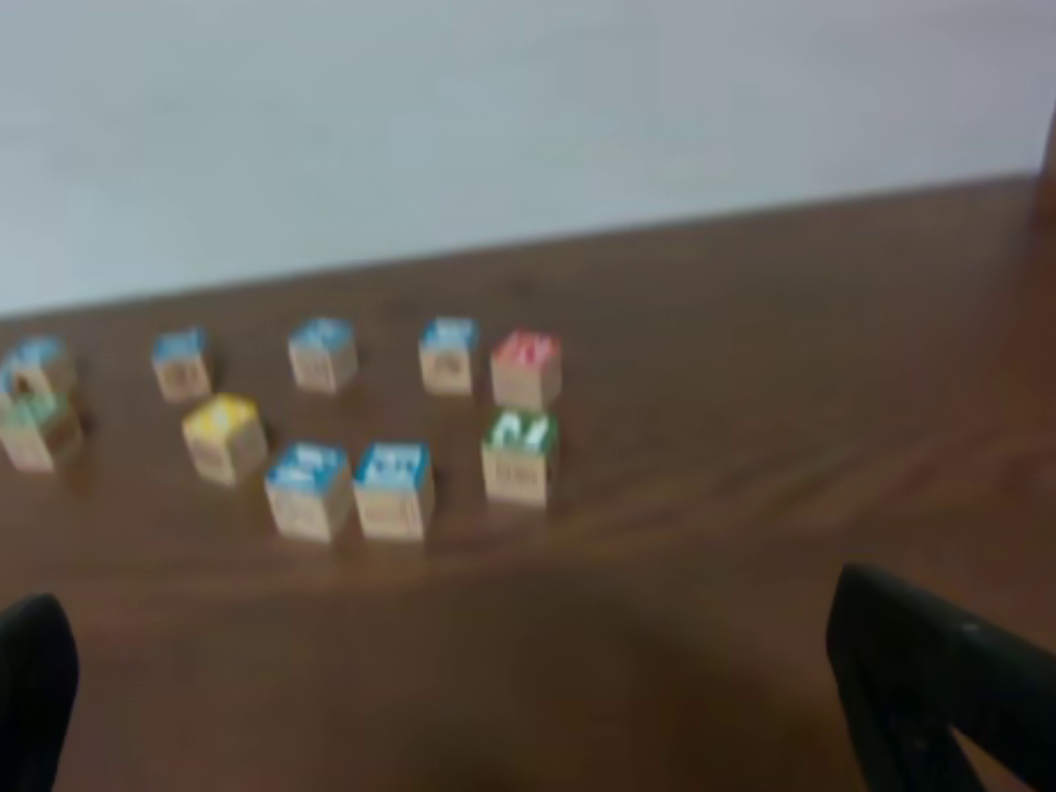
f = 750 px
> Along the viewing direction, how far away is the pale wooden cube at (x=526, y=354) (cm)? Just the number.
40.9
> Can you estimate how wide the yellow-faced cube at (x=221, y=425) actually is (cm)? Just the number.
3.7
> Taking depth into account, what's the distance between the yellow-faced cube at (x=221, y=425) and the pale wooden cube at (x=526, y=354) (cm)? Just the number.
16.6
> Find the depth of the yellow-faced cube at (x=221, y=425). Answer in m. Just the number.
0.383
